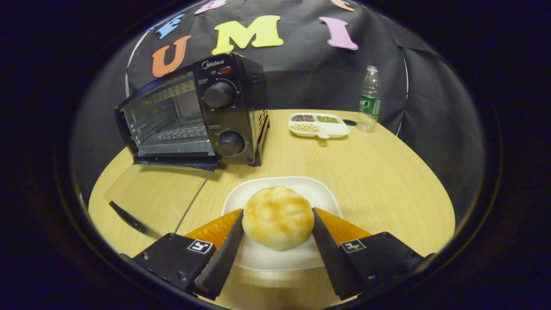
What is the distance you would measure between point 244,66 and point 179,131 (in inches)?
10.15

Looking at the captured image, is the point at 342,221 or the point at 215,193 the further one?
the point at 215,193

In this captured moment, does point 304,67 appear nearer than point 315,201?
No

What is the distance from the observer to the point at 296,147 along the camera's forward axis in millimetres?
279

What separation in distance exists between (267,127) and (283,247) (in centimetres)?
30.5

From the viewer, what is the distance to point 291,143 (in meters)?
0.292

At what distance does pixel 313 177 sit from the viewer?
206 millimetres

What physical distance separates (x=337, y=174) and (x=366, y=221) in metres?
0.101

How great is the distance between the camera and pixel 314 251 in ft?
0.341

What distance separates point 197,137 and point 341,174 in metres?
0.277

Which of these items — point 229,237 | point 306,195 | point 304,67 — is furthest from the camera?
point 304,67

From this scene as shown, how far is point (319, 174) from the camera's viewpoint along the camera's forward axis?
8.29 inches

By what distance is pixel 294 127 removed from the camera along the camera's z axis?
330mm

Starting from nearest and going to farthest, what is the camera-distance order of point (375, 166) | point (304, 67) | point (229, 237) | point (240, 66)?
point (229, 237) → point (240, 66) → point (375, 166) → point (304, 67)

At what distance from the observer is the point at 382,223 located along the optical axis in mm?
118

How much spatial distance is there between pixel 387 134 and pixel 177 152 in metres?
0.550

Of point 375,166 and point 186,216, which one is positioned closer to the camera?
point 186,216

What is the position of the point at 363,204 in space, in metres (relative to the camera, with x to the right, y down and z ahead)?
(0.119, 0.072, 0.150)

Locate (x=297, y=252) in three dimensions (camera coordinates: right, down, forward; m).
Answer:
(0.021, 0.107, 0.106)

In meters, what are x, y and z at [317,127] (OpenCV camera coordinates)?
(0.101, -0.085, 0.322)

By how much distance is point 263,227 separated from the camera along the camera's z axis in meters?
0.100

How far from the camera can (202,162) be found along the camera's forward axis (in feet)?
0.727

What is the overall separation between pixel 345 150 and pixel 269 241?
0.246 meters
